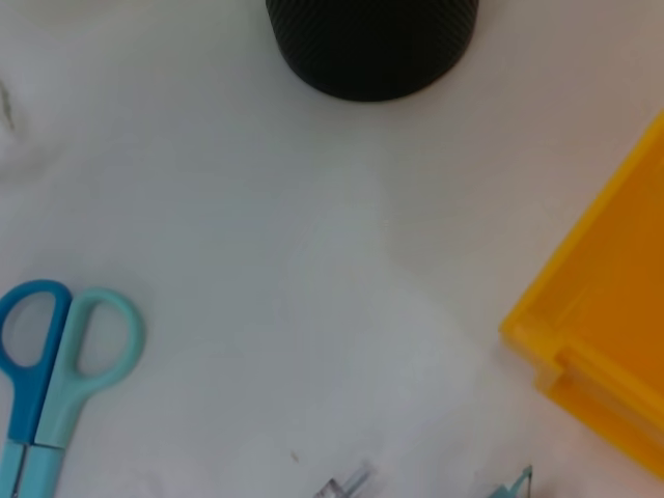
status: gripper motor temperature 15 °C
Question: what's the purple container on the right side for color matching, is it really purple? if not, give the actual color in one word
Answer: yellow

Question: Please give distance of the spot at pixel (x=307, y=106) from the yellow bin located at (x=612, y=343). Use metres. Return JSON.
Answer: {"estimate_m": 0.136}

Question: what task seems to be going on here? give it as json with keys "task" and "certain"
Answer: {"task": "possibly tidying or sorting small items on a table", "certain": false}

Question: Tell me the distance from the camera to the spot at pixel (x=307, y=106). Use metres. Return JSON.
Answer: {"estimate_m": 0.241}

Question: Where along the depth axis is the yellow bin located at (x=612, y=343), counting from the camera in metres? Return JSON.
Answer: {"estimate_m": 0.202}

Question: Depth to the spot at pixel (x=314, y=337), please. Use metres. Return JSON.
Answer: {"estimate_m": 0.212}

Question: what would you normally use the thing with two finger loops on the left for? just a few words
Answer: cutting paper and similar stuff

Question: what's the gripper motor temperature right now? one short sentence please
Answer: the gripper motor is at 15 °c.

